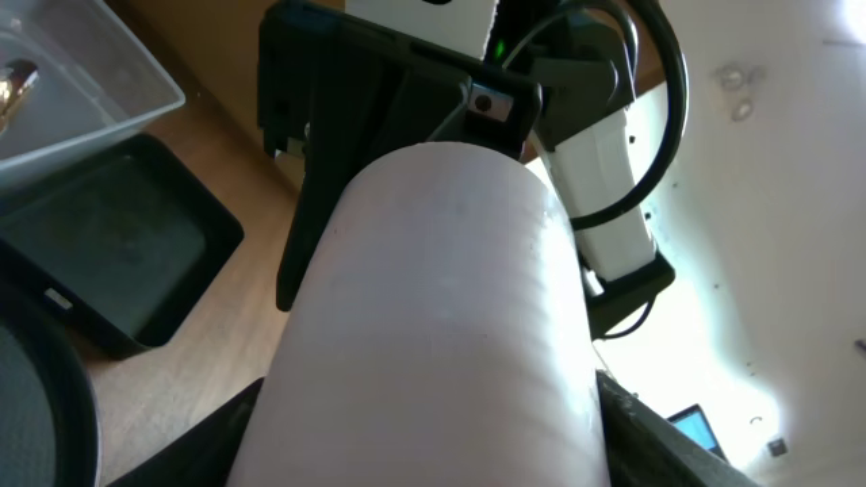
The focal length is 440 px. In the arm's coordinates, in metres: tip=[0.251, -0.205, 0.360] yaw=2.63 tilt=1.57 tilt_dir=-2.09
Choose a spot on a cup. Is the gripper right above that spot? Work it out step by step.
Cup: at (447, 311)
Spot straight below the gripper: (429, 399)
Offset right in the image ≈ -0.022 m (measured in the arm's xy plane; from this camera angle, the point appears right of the landing spot)
Offset up in the image ≈ -0.009 m (measured in the arm's xy plane; from this camera angle, the point appears above the landing spot)
Image right, in the arm's axes = (cos(yaw), sin(yaw)) = (cos(2.63), sin(2.63)) = (-0.872, 0.490)
Image up, in the arm's axes = (-sin(yaw), cos(yaw)) = (-0.490, -0.872)
Move = offset right · image right + offset up · image up = -0.022 · (-0.872, 0.490) + (-0.009) · (-0.490, -0.872) = (0.024, -0.003) m
Goal = tip + move = (0.251, -0.205) + (0.024, -0.003) = (0.275, -0.208) m
Distance to move = √(0.024² + (-0.003)²) = 0.024 m
Lined up (within 0.02 m)? 0.024 ≥ 0.02, so no
